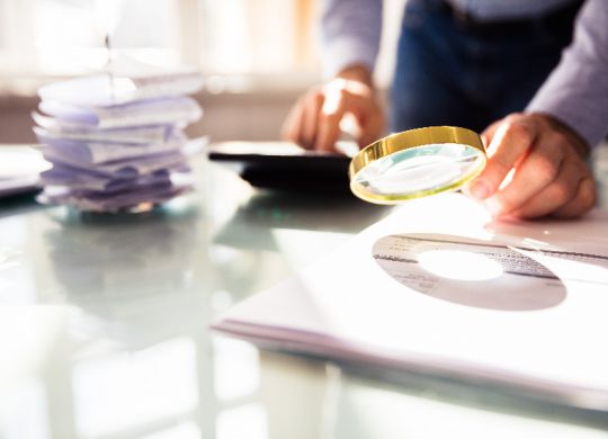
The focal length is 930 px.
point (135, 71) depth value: 73 centimeters.
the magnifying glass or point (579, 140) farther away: Point (579, 140).
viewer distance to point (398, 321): 48 centimeters.
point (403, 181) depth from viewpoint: 62 centimeters.
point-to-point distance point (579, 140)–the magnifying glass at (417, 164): 21 centimeters.
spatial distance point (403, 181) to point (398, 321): 16 centimeters.
